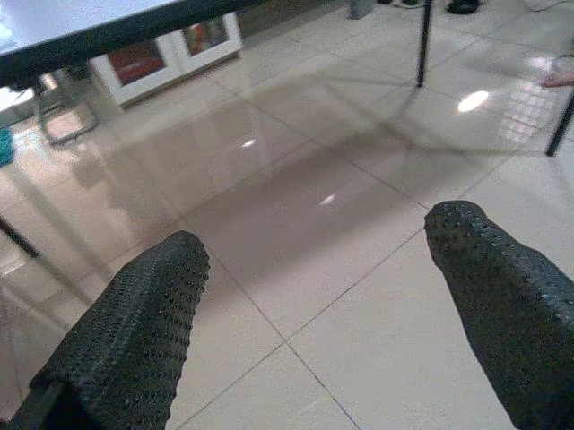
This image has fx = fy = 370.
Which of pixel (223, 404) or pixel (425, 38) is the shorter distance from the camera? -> pixel (223, 404)
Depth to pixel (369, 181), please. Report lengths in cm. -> 102.7
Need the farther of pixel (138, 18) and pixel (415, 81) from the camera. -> pixel (415, 81)
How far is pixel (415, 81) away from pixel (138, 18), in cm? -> 122.7
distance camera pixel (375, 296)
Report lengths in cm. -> 79.8
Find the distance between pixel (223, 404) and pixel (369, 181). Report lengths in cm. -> 66.4
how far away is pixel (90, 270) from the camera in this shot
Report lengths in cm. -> 94.5
